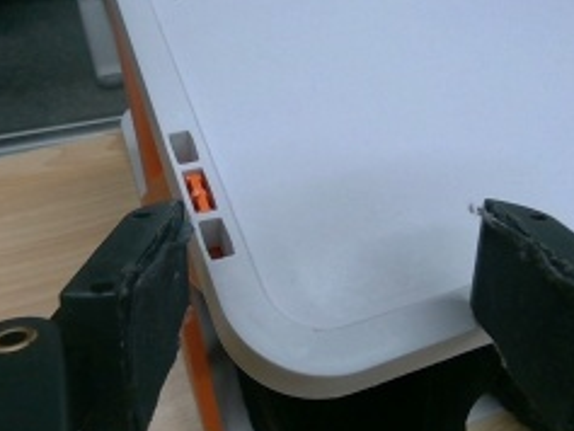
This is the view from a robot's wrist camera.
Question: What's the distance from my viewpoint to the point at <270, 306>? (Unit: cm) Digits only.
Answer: 10.3

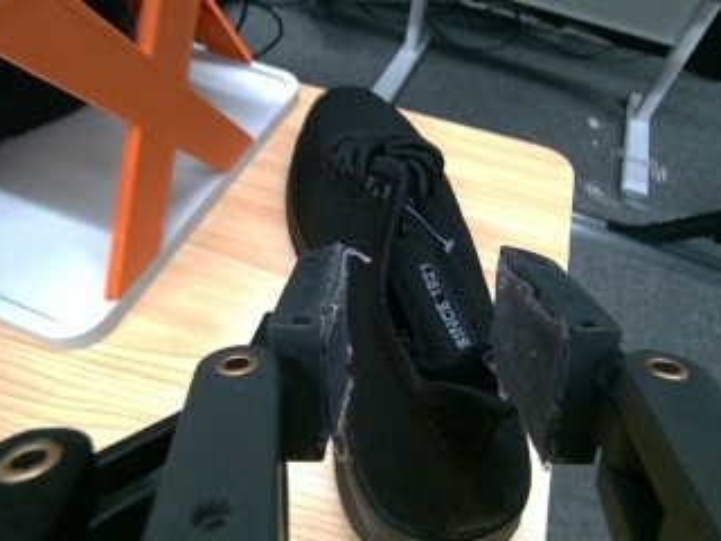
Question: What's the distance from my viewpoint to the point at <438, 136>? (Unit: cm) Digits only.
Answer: 37.6

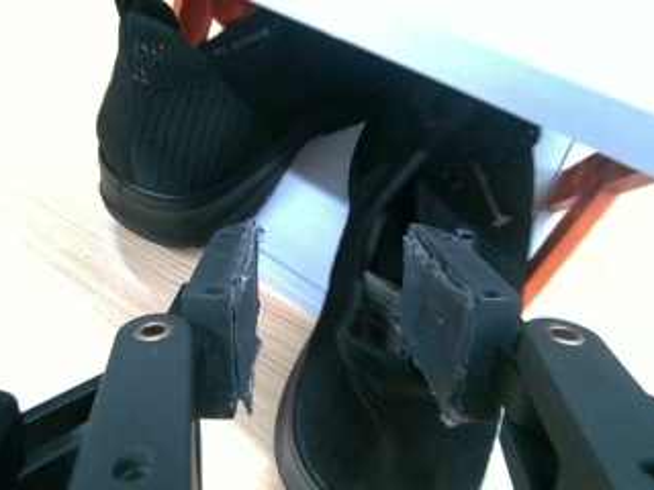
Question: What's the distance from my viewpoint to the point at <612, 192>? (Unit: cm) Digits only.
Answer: 18.7

